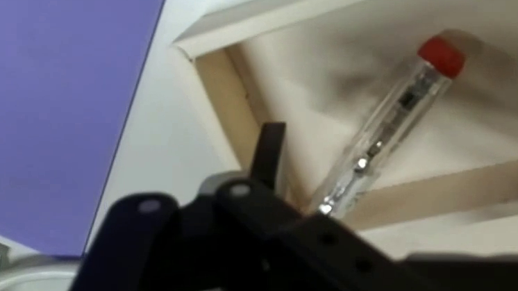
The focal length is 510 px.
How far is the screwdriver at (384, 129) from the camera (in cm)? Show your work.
Physical size ≈ 1.6 cm
Edge pixels: (367, 115), (401, 142)
Size in pixels = √((401 - 367)² + (142 - 115)²) = 43 px
Depth = focal length × physical size / size in pixels = 510 × 1.6 / 43 = 19.0 cm
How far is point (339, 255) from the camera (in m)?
0.087
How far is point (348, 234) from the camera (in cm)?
9.3
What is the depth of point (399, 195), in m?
0.193
